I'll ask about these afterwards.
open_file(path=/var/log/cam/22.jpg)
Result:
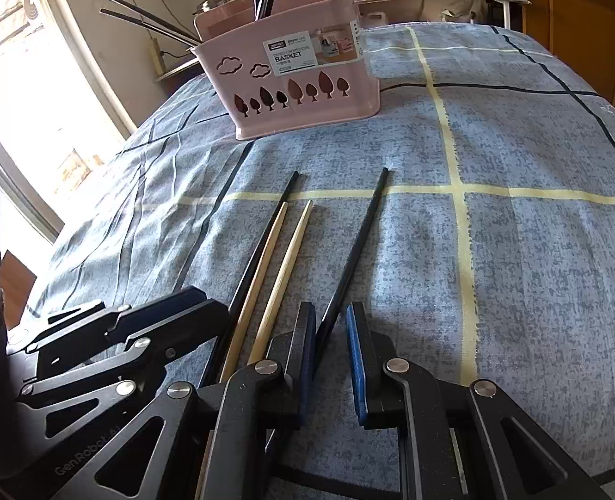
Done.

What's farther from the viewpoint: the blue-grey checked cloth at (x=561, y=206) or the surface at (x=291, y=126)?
The surface at (x=291, y=126).
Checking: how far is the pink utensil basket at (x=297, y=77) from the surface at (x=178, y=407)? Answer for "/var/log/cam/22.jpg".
23.9 cm.
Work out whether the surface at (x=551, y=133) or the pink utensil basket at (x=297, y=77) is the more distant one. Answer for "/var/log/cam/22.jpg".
The pink utensil basket at (x=297, y=77).
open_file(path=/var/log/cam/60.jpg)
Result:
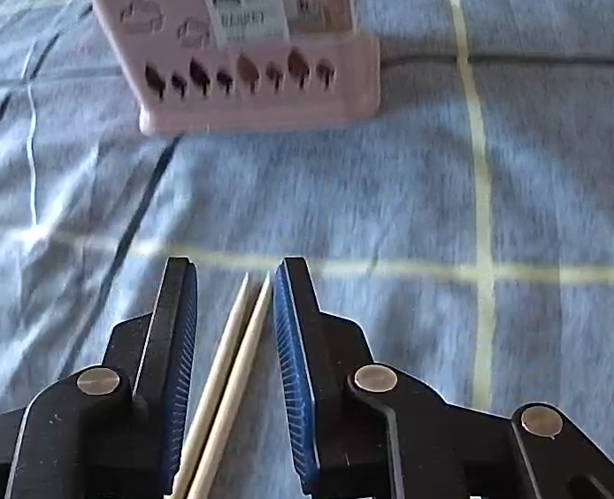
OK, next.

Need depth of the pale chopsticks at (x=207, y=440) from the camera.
19.7 cm.
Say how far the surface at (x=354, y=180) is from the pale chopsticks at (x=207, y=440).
14.0 cm.
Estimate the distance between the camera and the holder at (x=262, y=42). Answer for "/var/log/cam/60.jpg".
26.3 cm.
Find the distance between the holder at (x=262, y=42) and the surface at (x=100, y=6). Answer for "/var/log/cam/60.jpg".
9.0 cm.
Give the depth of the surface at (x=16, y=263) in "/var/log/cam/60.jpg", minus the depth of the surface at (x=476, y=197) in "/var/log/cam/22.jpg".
12.4 cm.
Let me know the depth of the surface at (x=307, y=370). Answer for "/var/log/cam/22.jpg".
8.3 cm.
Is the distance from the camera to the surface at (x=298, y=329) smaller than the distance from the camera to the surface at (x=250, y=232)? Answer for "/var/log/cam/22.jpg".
Yep.
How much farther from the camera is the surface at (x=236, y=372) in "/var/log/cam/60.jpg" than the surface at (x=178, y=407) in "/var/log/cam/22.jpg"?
14.9 cm.
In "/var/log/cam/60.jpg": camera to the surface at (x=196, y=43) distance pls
26.7 cm.
